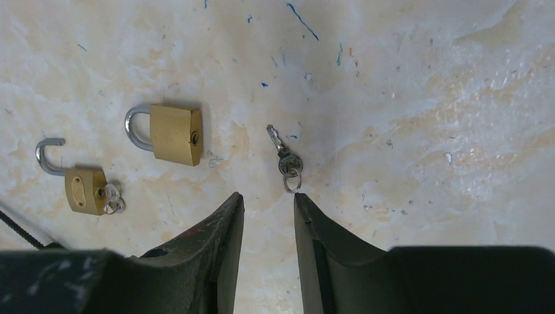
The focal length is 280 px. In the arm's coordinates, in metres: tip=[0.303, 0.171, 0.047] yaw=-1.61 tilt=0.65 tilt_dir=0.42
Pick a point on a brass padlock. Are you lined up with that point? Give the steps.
Brass padlock: at (176, 121)
Spot straight below the gripper: (286, 178)
Offset right in the image ≈ -0.067 m
Offset up in the image ≈ 0.033 m
Image right, in the arm's axes = (cos(yaw), sin(yaw)) = (cos(-1.61), sin(-1.61)) = (-0.039, -0.999)
Image up, in the arm's axes = (-sin(yaw), cos(yaw)) = (0.999, -0.039)
Move = offset right × image right + offset up × image up = -0.067 × (-0.039, -0.999) + 0.033 × (0.999, -0.039) = (0.036, 0.066) m
Goal = tip + move = (0.303, 0.171) + (0.036, 0.066) = (0.339, 0.237) m
Distance to move = √(0.036² + 0.066²) = 0.075 m
Lined up (within 0.02 m)? 0.075 ≥ 0.02, so no
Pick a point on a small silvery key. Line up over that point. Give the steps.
Small silvery key: at (290, 163)
Spot straight below the gripper: (286, 178)
Offset right in the image ≈ 0.002 m
Offset up in the image ≈ 0.010 m
Image right, in the arm's axes = (cos(yaw), sin(yaw)) = (cos(-1.61), sin(-1.61)) = (-0.039, -0.999)
Image up, in the arm's axes = (-sin(yaw), cos(yaw)) = (0.999, -0.039)
Move = offset right × image right + offset up × image up = 0.002 × (-0.039, -0.999) + 0.010 × (0.999, -0.039) = (0.010, -0.002) m
Goal = tip + move = (0.303, 0.171) + (0.010, -0.002) = (0.313, 0.169) m
Distance to move = √(0.010² + (-0.002)²) = 0.010 m
Lined up before moving (within 0.02 m)? 0.010 < 0.02, so yes
